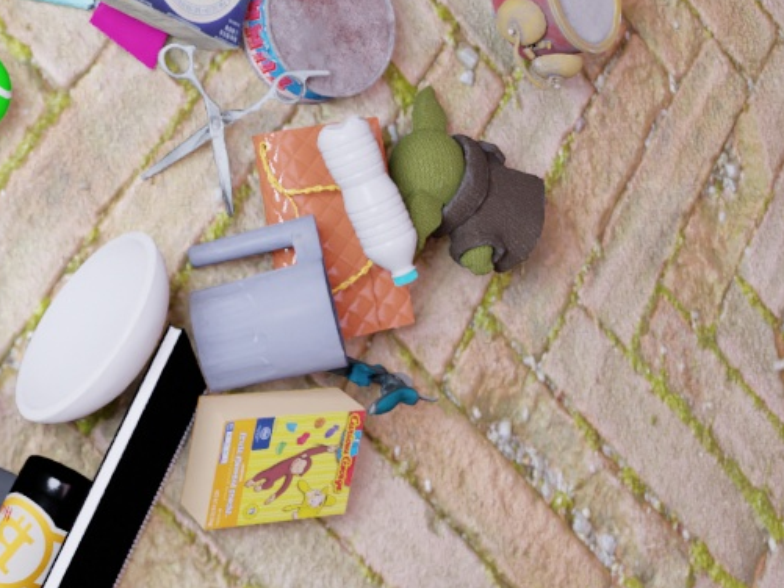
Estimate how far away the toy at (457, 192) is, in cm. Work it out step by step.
Edges: (397, 141), (530, 252)
Physical size: about 14.8 cm
Size in pixels = sqrt((530 - 397)^2 + (252 - 141)^2) = 173 px
Focal length: about 1440 px
Depth = focal length * physical size / size in pixels = 1440 * 14.8 / 173 = 123.2 cm
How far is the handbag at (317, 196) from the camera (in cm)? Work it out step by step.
Edges: (271, 132), (378, 331)
Physical size: about 18.4 cm
Size in pixels = sqrt((378 - 271)^2 + (331 - 132)^2) = 226 px
Depth = focal length * physical size / size in pixels = 1440 * 18.4 / 226 = 117.2 cm
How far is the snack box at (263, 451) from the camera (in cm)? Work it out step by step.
Edges: (186, 455), (357, 455)
Physical size: about 13.0 cm
Size in pixels = 357 - 186 = 171 px
Depth = focal length * physical size / size in pixels = 1440 * 13.0 / 171 = 109.5 cm
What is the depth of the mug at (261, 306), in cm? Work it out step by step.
Edges: (247, 231), (280, 379)
Physical size: about 11.5 cm
Size in pixels = sqrt((280 - 247)^2 + (379 - 231)^2) = 152 px
Depth = focal length * physical size / size in pixels = 1440 * 11.5 / 152 = 108.9 cm
